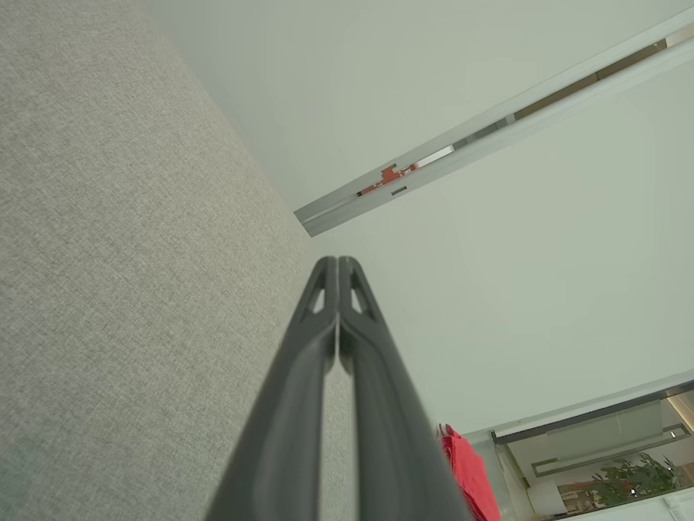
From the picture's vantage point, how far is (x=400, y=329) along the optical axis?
3.215 ft

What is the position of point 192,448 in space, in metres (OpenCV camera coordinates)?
(-0.089, 0.108, 0.199)

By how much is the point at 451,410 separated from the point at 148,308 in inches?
45.41

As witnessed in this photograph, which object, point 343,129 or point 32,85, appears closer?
point 32,85

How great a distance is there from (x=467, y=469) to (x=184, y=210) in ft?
1.925

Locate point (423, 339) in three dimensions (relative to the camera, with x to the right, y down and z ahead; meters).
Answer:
(0.211, 0.217, 1.000)

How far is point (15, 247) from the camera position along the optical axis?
15.1 centimetres

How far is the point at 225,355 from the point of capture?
0.804 ft

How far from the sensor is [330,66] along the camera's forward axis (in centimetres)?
64.7

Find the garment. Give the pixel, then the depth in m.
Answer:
(469, 478), 0.568 m

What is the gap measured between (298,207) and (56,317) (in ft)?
2.173

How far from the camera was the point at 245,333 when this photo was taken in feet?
0.889

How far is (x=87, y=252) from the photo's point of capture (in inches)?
7.14

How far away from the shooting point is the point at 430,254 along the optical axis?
0.853 m

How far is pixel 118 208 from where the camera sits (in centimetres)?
21.0

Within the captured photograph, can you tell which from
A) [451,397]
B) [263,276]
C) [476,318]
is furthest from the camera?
[451,397]

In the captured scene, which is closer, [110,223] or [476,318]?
[110,223]

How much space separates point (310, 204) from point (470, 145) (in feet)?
1.179
